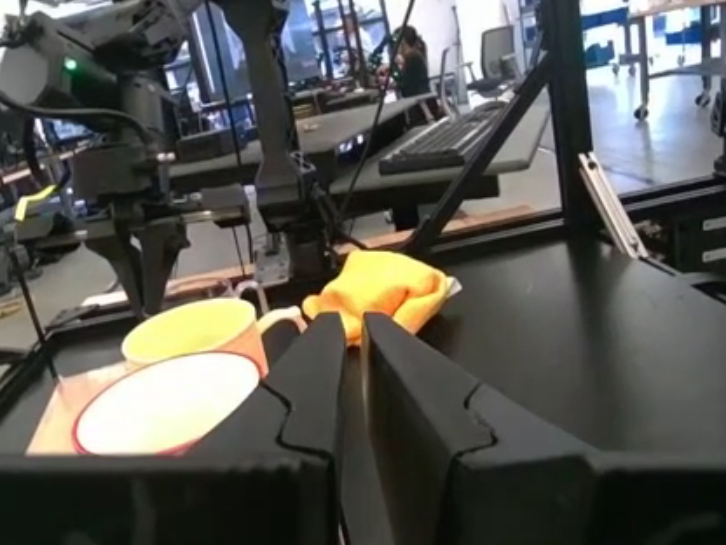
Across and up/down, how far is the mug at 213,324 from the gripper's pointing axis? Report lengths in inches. 2.7 to the left, then 4.7 down
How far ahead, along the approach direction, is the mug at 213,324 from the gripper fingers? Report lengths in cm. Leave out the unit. 22.9
